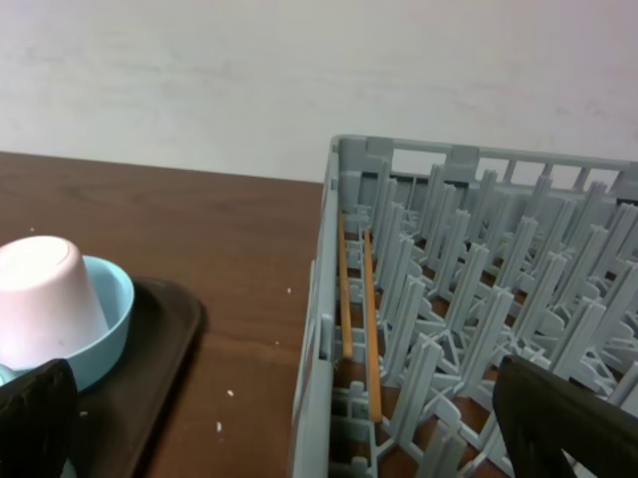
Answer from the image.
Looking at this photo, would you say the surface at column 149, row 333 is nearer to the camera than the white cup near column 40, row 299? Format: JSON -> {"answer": false}
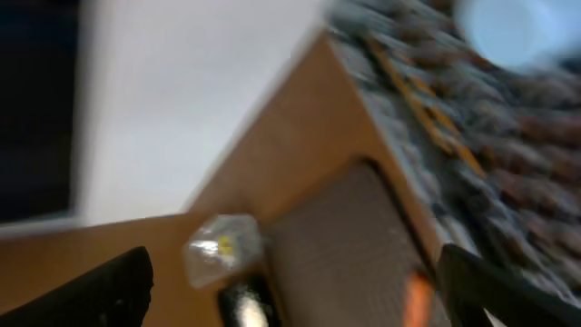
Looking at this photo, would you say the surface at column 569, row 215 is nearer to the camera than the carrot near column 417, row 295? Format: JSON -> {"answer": true}
